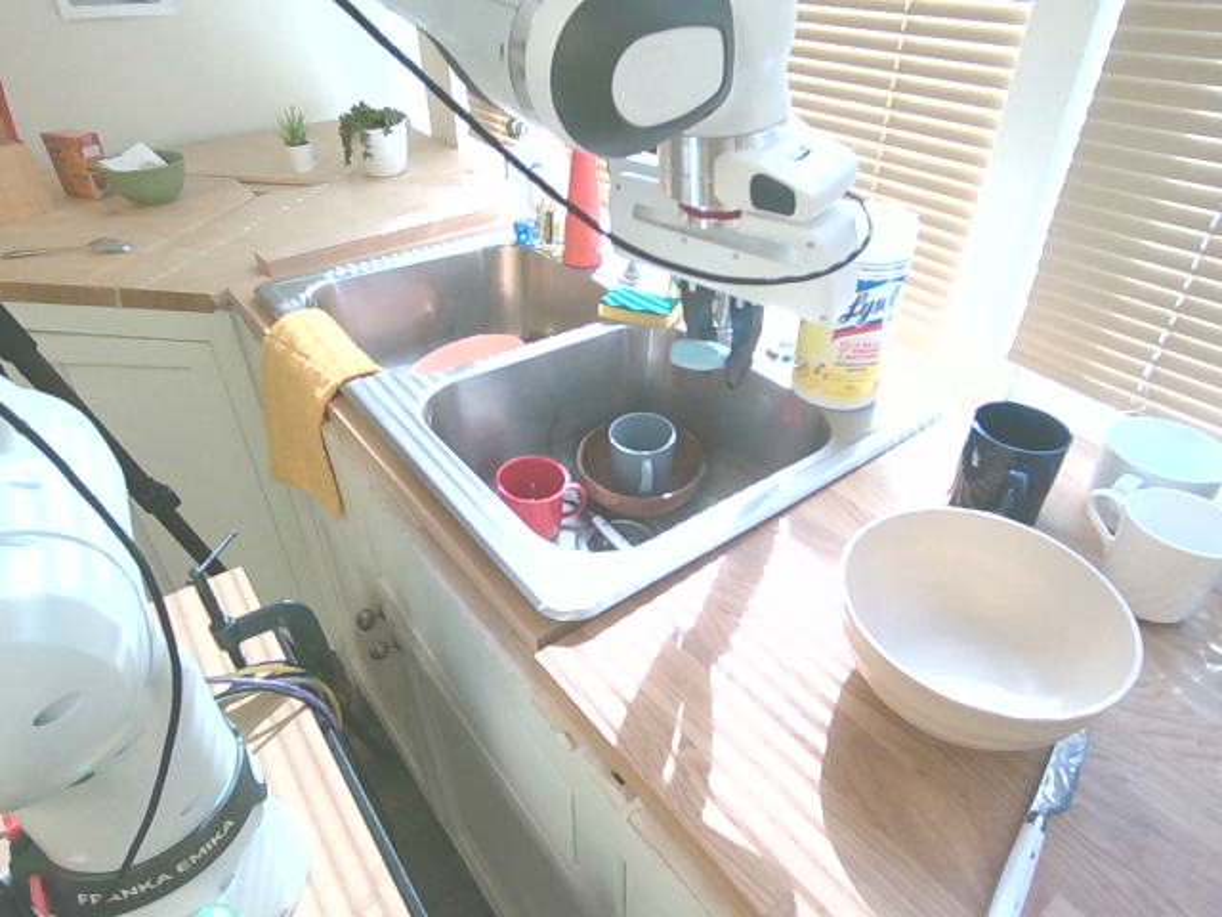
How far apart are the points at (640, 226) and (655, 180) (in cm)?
4.3
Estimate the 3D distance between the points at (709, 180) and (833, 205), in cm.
7.9
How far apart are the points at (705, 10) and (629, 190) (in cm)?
18.4
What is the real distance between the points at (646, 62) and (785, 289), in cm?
19.0
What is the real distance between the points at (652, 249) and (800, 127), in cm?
14.3
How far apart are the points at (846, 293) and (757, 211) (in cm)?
8.1
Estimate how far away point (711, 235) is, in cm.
52.7
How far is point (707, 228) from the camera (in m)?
0.53
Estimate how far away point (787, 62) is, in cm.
44.6
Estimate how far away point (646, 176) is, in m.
0.53
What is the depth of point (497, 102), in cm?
45.8
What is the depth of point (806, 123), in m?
0.48
